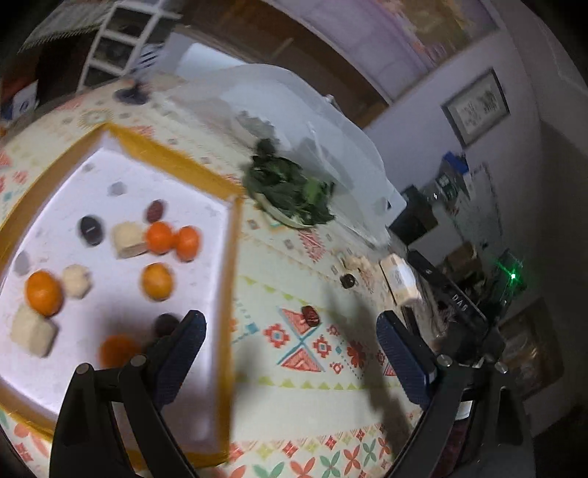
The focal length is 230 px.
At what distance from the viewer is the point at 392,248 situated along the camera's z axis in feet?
2.703

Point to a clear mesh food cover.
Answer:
(294, 110)

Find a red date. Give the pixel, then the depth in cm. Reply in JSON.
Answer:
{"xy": [311, 315], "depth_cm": 30.7}

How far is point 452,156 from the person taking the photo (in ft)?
4.457

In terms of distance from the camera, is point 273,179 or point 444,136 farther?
point 444,136

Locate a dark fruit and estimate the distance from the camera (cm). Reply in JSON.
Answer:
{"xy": [347, 281], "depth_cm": 41.4}

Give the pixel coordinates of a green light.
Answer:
[513, 275]

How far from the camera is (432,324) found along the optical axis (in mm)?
726

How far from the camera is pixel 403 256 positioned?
0.897 m

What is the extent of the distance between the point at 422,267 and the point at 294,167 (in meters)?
0.263

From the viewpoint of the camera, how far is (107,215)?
17.8 centimetres

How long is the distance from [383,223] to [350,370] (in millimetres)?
429

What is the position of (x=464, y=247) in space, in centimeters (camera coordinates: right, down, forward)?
(217.4, -2.6, 224.1)

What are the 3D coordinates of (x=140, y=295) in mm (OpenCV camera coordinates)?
(-138, 42, 170)

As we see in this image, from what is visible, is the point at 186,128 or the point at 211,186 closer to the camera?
the point at 211,186

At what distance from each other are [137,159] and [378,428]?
1.779 feet

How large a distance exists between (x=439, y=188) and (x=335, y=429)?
189.0 cm

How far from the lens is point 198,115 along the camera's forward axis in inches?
14.94

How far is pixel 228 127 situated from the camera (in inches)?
17.20

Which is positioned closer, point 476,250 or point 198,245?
point 198,245

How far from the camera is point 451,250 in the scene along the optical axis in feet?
7.666
